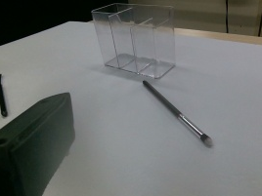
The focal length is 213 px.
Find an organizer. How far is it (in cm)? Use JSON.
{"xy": [138, 40], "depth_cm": 31.8}
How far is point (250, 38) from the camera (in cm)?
50.2
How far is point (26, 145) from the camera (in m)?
0.059
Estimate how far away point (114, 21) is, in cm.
32.6
